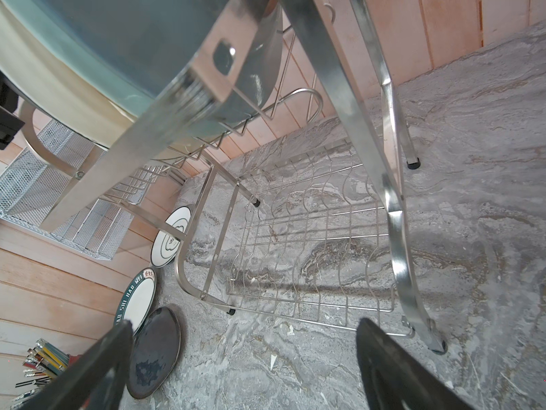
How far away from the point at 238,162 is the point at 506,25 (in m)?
0.58

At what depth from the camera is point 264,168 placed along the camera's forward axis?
0.60 metres

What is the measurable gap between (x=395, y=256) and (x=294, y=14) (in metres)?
0.17

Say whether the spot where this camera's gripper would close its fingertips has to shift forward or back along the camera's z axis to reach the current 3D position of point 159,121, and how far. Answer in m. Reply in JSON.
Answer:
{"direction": "back", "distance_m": 0.030}

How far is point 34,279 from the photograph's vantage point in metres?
0.55

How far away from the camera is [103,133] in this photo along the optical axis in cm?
11.9

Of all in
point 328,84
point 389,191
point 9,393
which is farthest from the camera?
point 9,393

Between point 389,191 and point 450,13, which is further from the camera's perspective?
point 450,13

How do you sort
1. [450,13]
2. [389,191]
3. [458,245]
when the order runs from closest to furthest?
1. [389,191]
2. [458,245]
3. [450,13]

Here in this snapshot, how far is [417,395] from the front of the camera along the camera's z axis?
7.0cm

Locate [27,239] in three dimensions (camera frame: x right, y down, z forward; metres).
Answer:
(-0.676, 0.090, 0.546)

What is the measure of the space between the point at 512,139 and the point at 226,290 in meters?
0.49

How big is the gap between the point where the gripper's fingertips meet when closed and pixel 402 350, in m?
0.06

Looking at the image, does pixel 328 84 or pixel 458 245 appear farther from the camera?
pixel 458 245

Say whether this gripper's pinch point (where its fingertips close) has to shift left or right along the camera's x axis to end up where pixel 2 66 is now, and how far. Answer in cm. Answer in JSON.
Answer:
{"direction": "left", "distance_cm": 11.4}

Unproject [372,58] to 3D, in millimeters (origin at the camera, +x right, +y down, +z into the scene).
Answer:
(104, -147, 259)

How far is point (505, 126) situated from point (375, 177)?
28.9 cm

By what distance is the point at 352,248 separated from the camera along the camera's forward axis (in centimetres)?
36.8

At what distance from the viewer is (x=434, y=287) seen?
29.2cm

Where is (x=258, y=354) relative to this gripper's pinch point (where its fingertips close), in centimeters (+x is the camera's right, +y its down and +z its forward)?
(-1.2, 17.2, 27.3)

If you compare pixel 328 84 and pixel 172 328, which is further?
pixel 172 328

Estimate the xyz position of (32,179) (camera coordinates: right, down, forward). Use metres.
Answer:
(-0.615, -0.060, 0.509)

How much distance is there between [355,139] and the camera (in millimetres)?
148

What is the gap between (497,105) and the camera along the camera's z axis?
0.36 meters

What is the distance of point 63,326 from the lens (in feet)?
1.94

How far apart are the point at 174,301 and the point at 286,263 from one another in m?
0.33

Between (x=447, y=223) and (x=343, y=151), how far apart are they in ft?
0.72
